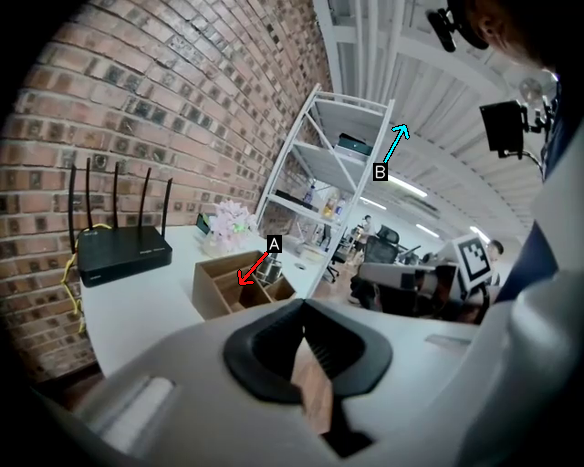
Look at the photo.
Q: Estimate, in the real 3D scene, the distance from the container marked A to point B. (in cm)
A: I get 266.3 cm.
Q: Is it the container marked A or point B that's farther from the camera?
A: Point B is the farther one.
